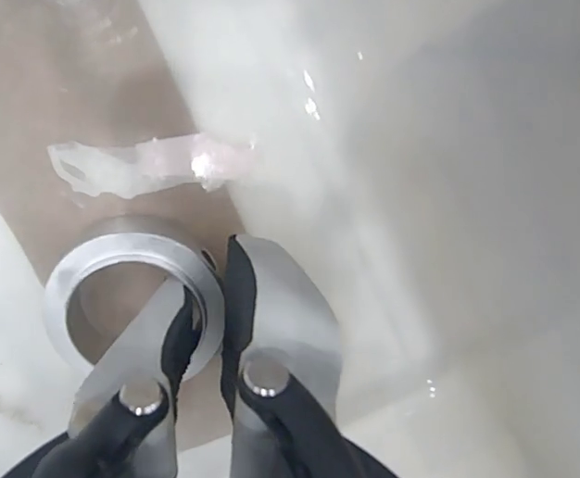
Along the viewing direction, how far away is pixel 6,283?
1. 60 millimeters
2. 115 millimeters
2
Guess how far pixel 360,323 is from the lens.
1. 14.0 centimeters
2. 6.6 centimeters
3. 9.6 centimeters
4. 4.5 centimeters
1
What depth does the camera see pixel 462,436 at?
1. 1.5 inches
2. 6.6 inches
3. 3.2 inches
2
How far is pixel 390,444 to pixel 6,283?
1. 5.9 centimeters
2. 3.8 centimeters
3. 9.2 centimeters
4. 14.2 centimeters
4
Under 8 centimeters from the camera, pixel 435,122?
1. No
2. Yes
1
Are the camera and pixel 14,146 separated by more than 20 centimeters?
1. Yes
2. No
2
